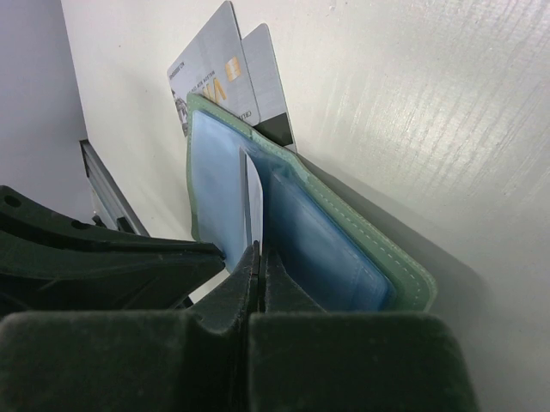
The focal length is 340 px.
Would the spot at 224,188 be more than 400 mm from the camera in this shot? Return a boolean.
false
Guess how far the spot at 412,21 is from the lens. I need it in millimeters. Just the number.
88
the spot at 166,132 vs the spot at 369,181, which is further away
spot at 166,132
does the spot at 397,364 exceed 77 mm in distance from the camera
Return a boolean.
false
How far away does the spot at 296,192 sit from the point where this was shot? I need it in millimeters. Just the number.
129
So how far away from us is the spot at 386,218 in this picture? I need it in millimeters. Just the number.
112
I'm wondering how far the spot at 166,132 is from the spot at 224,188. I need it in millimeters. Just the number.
93
